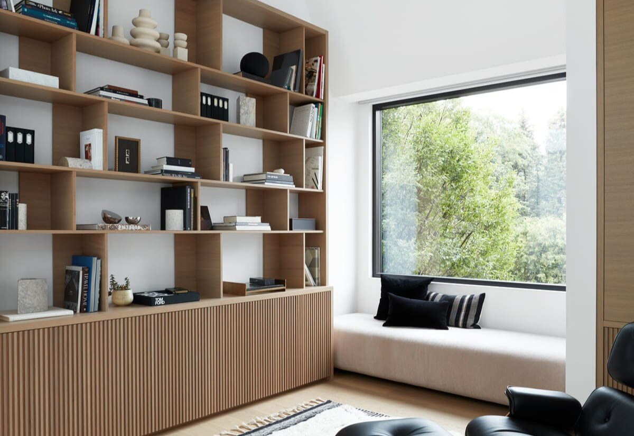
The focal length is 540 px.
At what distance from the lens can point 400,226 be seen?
4934 millimetres

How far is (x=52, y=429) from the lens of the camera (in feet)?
8.64

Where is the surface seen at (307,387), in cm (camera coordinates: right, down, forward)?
(-7, 128, 405)

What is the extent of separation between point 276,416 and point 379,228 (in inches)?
86.5

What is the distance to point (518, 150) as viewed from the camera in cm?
424

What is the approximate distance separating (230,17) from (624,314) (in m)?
3.18

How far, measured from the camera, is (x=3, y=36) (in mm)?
2760

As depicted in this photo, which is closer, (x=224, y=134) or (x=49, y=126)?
(x=49, y=126)

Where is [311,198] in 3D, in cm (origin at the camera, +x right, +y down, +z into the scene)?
(-4, -16, 441)

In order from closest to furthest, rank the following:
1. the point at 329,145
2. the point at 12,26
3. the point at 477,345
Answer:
1. the point at 12,26
2. the point at 477,345
3. the point at 329,145

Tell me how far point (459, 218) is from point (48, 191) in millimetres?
3134

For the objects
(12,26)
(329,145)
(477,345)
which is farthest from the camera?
(329,145)

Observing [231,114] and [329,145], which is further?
[329,145]

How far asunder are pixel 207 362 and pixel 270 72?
7.52ft

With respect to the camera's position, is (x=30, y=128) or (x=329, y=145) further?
(x=329, y=145)

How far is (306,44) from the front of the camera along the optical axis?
4496mm

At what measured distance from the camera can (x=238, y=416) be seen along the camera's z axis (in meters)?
3.43

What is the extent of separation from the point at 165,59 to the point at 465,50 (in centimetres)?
219

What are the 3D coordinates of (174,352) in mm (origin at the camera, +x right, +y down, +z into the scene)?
(-843, 796, 3176)

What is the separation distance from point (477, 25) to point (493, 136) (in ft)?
2.99

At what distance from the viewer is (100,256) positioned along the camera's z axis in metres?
2.88

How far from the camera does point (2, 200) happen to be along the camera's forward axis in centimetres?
253

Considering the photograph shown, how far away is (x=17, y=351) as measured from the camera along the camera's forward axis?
8.19ft
